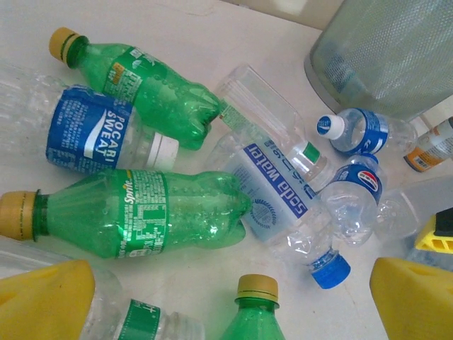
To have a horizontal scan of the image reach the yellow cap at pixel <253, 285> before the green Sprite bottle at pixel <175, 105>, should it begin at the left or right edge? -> Right
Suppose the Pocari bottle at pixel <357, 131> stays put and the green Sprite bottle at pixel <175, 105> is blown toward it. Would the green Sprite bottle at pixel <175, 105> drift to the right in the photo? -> Yes
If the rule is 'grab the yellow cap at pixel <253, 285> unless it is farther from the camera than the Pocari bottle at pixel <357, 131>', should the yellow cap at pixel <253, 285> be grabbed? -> Yes
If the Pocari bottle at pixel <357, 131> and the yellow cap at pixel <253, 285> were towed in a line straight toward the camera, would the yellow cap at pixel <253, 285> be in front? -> Yes
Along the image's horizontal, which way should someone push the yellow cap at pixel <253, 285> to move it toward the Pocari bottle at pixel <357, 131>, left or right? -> Right
